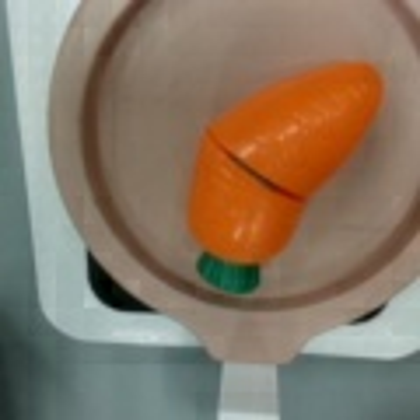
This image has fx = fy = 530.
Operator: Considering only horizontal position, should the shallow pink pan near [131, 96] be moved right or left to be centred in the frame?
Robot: right
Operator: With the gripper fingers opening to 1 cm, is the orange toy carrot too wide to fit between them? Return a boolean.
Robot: true
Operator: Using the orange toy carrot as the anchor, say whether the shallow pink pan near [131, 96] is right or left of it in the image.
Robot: left
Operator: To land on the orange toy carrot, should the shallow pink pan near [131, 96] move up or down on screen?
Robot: down
